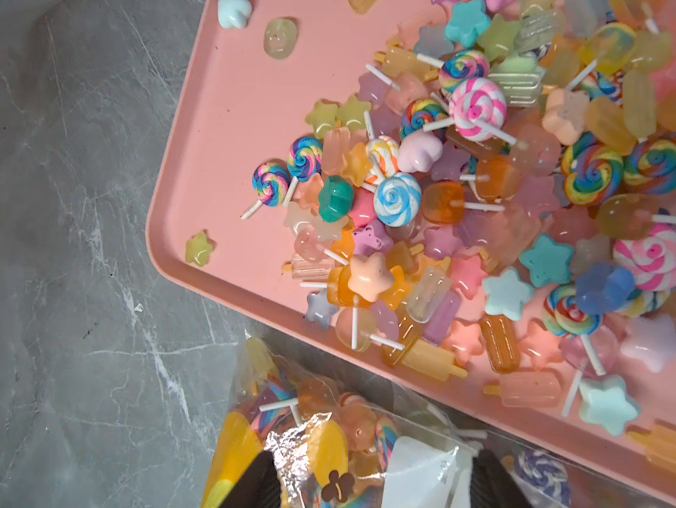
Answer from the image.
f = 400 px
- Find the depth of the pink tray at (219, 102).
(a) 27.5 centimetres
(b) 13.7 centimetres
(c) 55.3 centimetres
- (a)
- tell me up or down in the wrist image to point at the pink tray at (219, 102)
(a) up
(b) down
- (a)
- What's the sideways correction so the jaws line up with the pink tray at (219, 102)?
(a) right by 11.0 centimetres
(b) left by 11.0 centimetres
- (b)
